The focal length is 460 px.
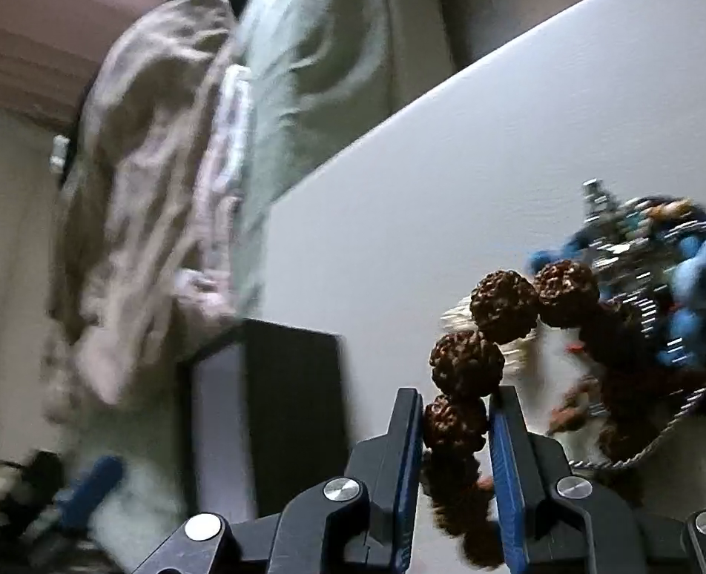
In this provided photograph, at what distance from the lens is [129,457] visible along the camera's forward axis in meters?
0.622

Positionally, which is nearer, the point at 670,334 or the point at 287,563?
the point at 287,563

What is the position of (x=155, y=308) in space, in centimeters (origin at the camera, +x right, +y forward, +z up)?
(-18.8, 40.2, -2.0)

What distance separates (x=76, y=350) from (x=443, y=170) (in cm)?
77.7

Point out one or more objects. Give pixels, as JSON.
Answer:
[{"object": "brown bead strand", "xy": [466, 361]}]

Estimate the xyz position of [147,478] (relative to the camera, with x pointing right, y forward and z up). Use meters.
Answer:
(-0.283, 0.523, -0.244)

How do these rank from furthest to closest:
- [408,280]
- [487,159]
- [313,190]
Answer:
1. [313,190]
2. [408,280]
3. [487,159]

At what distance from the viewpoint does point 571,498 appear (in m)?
0.068

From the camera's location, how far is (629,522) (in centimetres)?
5.9

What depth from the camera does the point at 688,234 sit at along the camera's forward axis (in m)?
0.101

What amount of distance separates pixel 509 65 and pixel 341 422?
19.1 cm

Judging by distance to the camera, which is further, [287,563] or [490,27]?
[490,27]

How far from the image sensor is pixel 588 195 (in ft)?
0.454

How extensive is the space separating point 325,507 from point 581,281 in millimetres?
83

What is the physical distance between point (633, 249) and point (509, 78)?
112mm

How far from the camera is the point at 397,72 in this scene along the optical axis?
576mm

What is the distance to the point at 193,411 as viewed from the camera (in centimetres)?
26.9

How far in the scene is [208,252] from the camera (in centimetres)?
40.4
